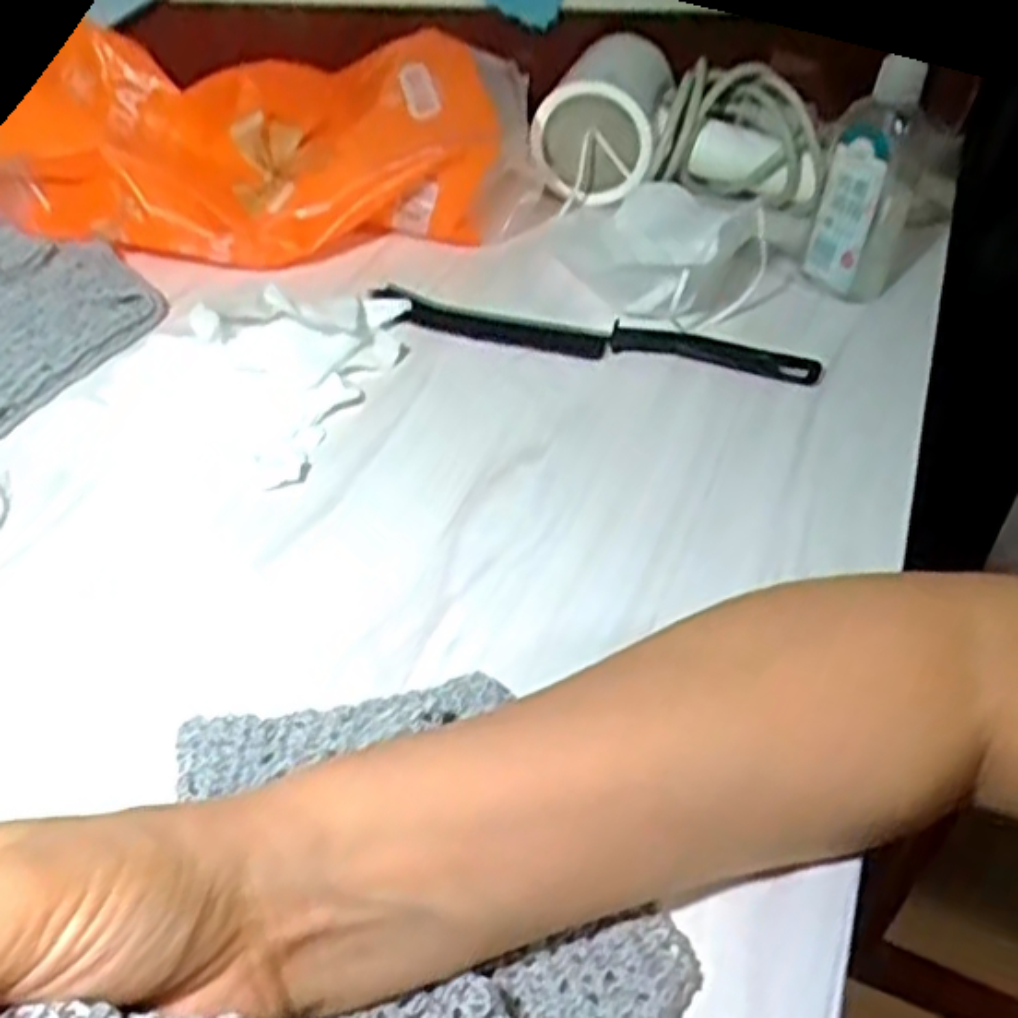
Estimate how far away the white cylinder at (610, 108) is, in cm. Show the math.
Edges: (623, 31), (566, 198)
True span ≈ 10.8 cm
Span in pixels = √((623 - 566)² + (198 - 31)²) = 176 px
Focal length ≈ 1040 px
Distance from the camera = focal length × true span / span in pixels = 1040 × 10.8 / 176 = 63.8 cm
